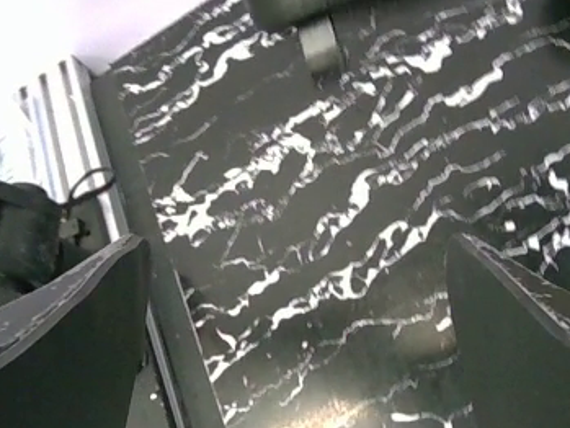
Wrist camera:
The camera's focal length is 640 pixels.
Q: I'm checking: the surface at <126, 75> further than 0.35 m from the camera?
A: yes
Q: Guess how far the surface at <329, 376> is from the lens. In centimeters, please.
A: ~47.7 cm
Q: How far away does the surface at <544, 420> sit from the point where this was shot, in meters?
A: ~0.091 m
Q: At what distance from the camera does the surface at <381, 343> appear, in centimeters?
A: ~47.0 cm
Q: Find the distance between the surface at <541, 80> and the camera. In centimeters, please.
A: ~50.0 cm
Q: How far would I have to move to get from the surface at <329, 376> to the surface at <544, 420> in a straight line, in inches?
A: ~15.6 in
